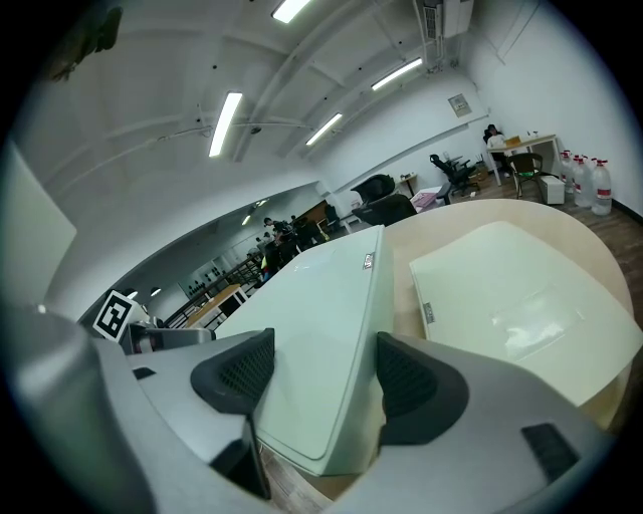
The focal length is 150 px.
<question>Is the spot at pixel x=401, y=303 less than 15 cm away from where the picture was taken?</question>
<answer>Nope.</answer>
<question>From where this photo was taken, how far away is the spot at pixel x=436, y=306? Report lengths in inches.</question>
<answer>7.0 in.</answer>
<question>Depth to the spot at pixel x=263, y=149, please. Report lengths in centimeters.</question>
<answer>359.7 cm.</answer>
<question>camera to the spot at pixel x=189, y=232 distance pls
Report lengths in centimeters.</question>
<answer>250.5 cm.</answer>
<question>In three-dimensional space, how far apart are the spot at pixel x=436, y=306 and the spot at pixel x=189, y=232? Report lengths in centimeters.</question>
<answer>379.8 cm.</answer>
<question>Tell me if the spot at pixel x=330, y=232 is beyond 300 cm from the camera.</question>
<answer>Yep.</answer>
